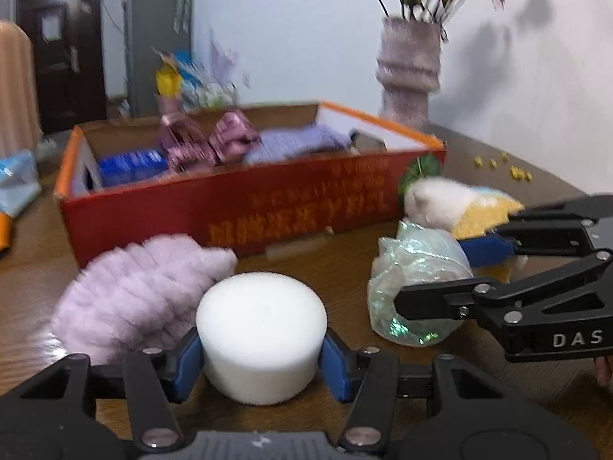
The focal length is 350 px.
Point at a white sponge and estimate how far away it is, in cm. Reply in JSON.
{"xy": [260, 323], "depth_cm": 13.4}
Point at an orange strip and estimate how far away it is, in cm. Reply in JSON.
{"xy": [418, 136], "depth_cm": 32.2}
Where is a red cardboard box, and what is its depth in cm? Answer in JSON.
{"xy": [239, 207], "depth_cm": 22.7}
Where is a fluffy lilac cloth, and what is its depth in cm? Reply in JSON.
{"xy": [136, 298], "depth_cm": 15.5}
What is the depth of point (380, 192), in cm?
28.1
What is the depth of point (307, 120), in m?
0.465
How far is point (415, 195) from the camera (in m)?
0.273
